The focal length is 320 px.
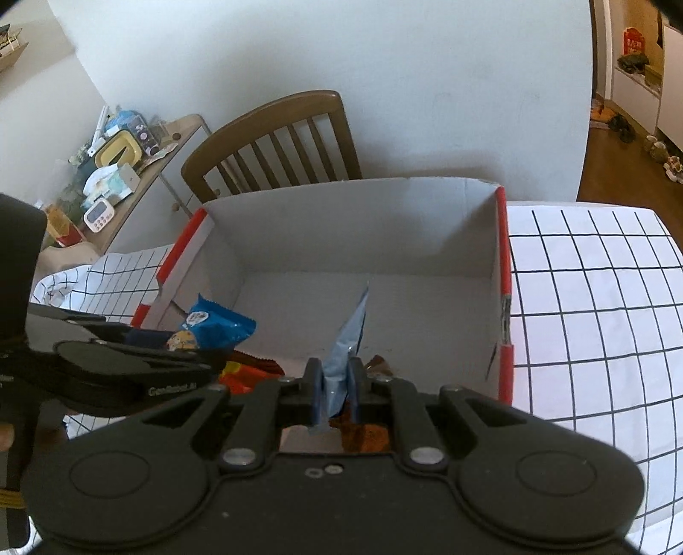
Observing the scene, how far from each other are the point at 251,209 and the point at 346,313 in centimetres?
13.5

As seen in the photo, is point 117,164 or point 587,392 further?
point 117,164

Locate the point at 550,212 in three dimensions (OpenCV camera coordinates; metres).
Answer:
(0.241, -0.087, 0.290)

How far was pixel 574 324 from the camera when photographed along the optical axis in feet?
0.716

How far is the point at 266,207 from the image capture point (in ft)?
0.919

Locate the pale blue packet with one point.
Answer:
(348,341)

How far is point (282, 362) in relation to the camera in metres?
0.291

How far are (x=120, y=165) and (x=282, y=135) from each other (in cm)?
44.7

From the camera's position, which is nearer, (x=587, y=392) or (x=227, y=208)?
(x=587, y=392)

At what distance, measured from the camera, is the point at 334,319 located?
0.987 feet

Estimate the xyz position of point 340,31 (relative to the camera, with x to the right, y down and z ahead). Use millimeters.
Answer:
(14, -693, 641)

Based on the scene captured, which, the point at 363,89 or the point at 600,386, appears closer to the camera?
the point at 600,386

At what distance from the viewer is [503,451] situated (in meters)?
0.053

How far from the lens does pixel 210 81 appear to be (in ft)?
2.562

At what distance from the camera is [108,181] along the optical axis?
2.033ft

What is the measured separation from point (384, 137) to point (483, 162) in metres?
0.349

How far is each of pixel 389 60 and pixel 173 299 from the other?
831mm

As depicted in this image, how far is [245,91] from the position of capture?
2.670ft
